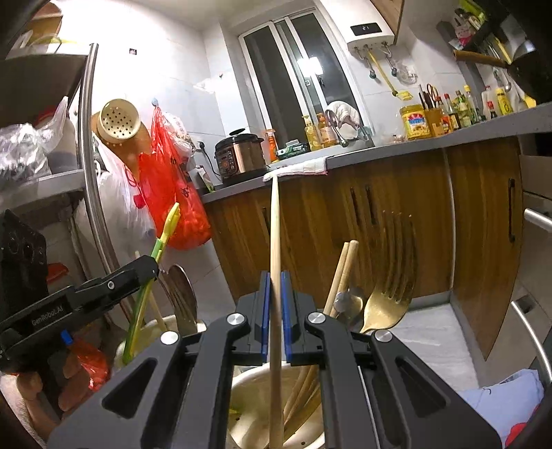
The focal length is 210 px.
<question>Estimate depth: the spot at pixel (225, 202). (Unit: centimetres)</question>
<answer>Approximately 106.1 centimetres.</answer>
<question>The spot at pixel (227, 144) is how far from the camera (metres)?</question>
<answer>Approximately 1.091 metres.</answer>
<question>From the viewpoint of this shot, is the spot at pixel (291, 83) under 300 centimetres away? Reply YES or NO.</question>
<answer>YES.</answer>
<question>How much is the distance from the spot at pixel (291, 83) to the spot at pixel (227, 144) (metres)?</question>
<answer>Approximately 0.860 metres.</answer>
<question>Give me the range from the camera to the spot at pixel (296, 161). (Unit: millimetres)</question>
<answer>Approximately 1415 millimetres.</answer>
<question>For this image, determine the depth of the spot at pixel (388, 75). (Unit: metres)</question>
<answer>Approximately 0.987 metres.</answer>
